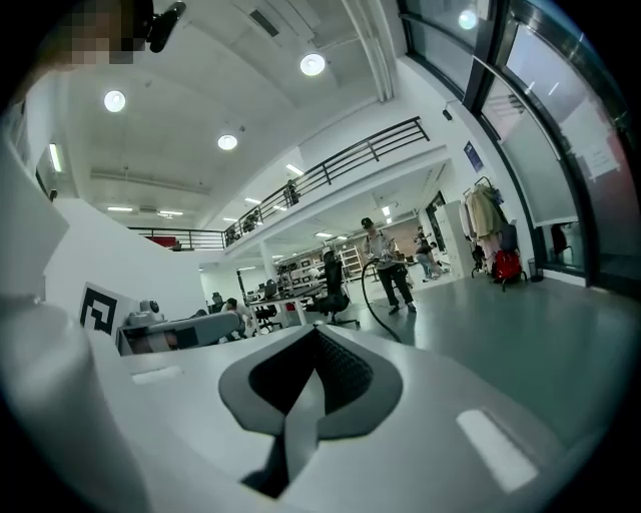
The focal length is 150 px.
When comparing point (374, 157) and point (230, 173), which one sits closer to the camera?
point (374, 157)

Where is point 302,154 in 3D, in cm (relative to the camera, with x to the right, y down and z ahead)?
(-46.7, -282.9, 395.3)

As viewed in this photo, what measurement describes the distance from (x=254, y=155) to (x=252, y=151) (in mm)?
155

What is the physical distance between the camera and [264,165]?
4.68 metres

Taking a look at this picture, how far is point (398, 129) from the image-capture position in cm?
264.1

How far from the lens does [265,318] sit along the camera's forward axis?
294.3 centimetres

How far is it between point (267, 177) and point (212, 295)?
5.27 m

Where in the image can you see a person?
[385,266]

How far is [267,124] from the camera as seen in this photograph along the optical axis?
3646 mm

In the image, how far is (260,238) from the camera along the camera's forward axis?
4.43 m

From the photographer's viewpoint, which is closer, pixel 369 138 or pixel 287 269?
pixel 369 138

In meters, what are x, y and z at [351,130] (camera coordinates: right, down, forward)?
(0.813, -3.072, 3.188)

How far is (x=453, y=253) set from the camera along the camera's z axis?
2.81 metres

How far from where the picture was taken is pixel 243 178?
5.22 meters

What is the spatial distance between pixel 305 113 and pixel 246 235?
4.12 metres

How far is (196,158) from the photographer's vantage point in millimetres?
3776

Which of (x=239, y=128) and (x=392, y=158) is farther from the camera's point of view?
(x=239, y=128)

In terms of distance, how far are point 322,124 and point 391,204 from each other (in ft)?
9.93
